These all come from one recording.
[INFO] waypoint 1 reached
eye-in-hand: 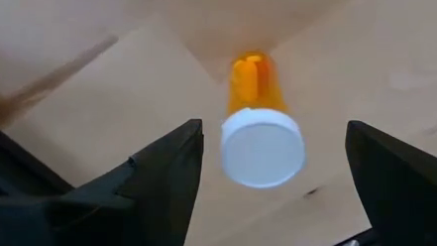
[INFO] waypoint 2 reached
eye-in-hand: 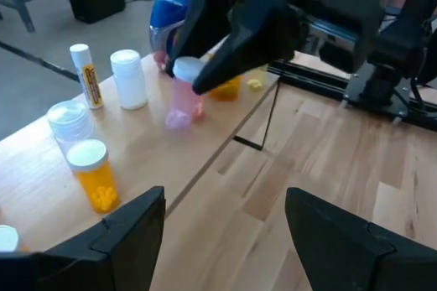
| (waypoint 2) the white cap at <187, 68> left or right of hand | left |
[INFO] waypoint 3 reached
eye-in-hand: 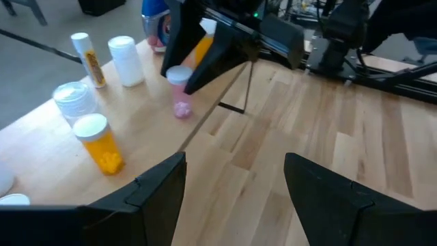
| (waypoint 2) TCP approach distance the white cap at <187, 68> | 11 cm |
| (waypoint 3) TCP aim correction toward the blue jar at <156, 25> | left by 11 cm and up by 8 cm |
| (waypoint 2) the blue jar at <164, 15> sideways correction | left by 6 cm |
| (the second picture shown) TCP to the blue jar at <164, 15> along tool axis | 27 cm |
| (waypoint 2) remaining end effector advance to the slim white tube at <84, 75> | 21 cm |
